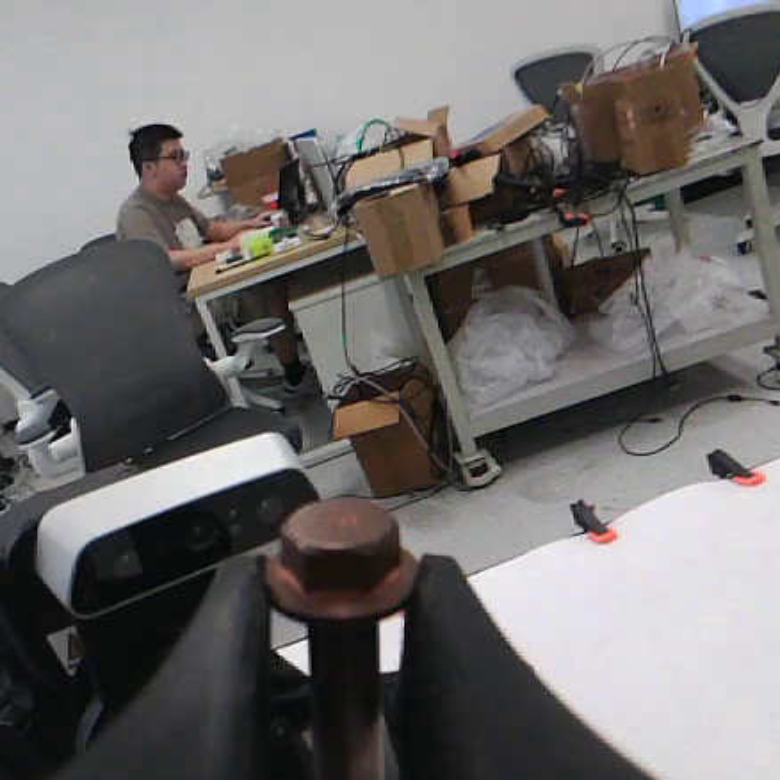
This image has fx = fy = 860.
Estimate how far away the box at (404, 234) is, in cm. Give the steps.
Physical size ≈ 23.0 cm
Endpoints: (390, 192), (416, 270)
Apparent size = √((416 − 390)² + (270 − 192)²) = 82 px
Distance from the camera = focal length × physical size / apparent size = 860 × 23.0 / 82 = 241.2 cm
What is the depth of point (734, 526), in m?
0.675
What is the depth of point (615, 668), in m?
0.569
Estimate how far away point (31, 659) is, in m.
0.277
